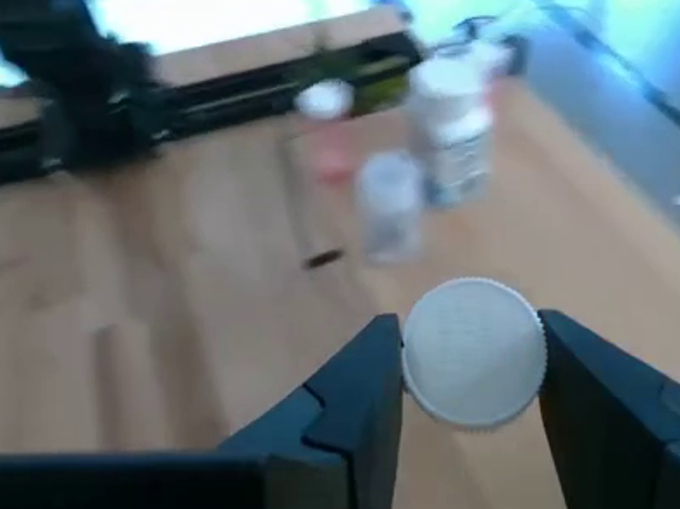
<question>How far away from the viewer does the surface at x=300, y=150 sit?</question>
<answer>0.630 meters</answer>
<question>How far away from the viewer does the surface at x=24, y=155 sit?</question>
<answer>0.621 meters</answer>
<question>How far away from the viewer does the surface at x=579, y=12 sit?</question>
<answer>2.427 meters</answer>
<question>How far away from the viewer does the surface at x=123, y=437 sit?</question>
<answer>0.441 meters</answer>
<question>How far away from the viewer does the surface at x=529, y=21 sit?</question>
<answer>2.397 meters</answer>
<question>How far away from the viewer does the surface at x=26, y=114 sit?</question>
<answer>0.681 meters</answer>
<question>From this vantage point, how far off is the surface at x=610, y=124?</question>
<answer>1.921 meters</answer>
